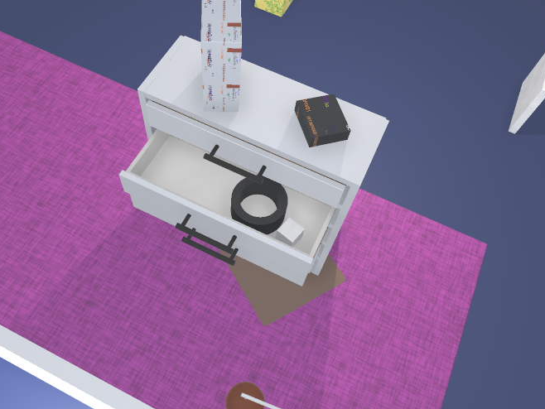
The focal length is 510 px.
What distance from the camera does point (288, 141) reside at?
2.964 ft

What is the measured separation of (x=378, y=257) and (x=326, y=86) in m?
1.497

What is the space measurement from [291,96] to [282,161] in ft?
0.442

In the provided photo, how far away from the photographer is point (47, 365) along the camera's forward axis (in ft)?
1.952

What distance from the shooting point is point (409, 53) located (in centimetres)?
275.5

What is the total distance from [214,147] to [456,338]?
2.376 ft

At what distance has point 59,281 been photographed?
3.877ft

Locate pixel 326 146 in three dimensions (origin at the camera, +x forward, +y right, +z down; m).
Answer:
(0.904, 0.095, -0.101)

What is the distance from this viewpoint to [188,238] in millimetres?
1026

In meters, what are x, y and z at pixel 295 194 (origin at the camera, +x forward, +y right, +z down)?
(1.041, 0.046, -0.021)

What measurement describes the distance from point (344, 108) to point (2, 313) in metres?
0.866

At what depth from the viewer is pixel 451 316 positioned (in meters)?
1.227

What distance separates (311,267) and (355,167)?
378mm

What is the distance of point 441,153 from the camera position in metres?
2.456

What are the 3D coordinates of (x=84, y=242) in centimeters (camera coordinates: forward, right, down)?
(123.3, -45.4, 9.1)

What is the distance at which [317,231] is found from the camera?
100.6 centimetres

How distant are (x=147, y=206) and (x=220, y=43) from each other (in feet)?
1.358

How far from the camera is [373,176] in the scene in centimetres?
235.9
